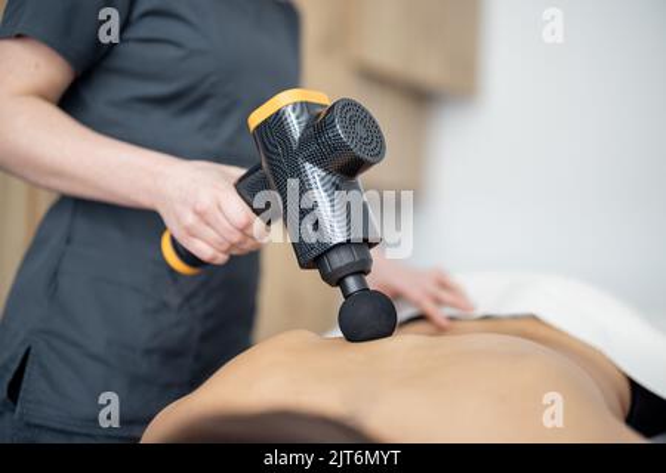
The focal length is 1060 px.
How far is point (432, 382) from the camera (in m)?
0.770
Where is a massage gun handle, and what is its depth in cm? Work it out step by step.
Pixel: (184, 253)
Edges: (170, 266), (264, 173)
Size in pixels = √((264 - 170)² + (266 - 173)²) = 132 px
Real size ≈ 12.8 cm
Depth = focal length · real size / size in pixels = 1060 · 12.8 / 132 = 102.8 cm
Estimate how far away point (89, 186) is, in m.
0.982
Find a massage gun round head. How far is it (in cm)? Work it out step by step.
Pixel: (367, 317)
Edges: (338, 320), (395, 314)
Size in pixels = √((395 - 338)² + (320 - 314)²) = 57 px
Real size ≈ 4.7 cm
Depth = focal length · real size / size in pixels = 1060 · 4.7 / 57 = 87.4 cm
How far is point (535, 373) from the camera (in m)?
0.763
